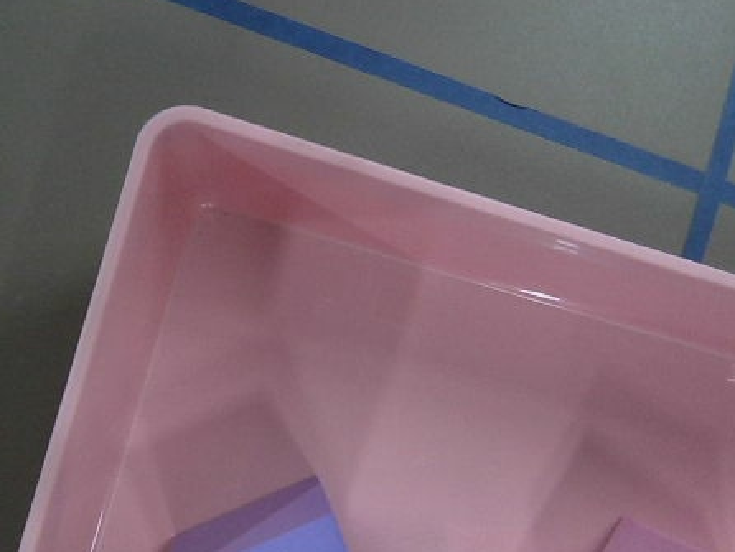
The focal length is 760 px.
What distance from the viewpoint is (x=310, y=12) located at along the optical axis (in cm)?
31.8

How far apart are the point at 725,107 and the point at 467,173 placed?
4.71 inches

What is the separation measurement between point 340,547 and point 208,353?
0.324 ft

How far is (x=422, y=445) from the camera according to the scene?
0.314 m

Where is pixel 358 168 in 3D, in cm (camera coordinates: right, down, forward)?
(-0.3, -3.0, 21.6)

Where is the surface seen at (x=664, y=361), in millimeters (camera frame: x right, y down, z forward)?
(126, 36, 332)

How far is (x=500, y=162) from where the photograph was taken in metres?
0.328

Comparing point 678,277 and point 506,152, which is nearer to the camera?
point 678,277

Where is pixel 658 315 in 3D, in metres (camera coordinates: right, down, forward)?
(0.111, 0.015, 0.301)

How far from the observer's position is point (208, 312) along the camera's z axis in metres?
0.303

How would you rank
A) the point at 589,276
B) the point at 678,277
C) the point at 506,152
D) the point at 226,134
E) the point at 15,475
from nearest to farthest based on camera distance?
1. the point at 226,134
2. the point at 678,277
3. the point at 589,276
4. the point at 15,475
5. the point at 506,152

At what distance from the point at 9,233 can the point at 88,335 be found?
120 millimetres

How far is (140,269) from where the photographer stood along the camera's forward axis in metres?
0.236

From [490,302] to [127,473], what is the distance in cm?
16.2

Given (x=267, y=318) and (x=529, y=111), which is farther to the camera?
(x=529, y=111)

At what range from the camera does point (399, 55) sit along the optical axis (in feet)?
1.059

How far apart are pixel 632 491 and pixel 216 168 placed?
0.218 meters

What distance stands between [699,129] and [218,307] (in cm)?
22.0

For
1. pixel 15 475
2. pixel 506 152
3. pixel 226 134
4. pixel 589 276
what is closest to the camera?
pixel 226 134

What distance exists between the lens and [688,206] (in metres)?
0.341

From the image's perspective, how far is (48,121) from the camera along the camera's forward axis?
29.8 centimetres

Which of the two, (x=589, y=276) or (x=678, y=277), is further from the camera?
(x=589, y=276)

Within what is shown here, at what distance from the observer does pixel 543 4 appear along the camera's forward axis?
1.096ft
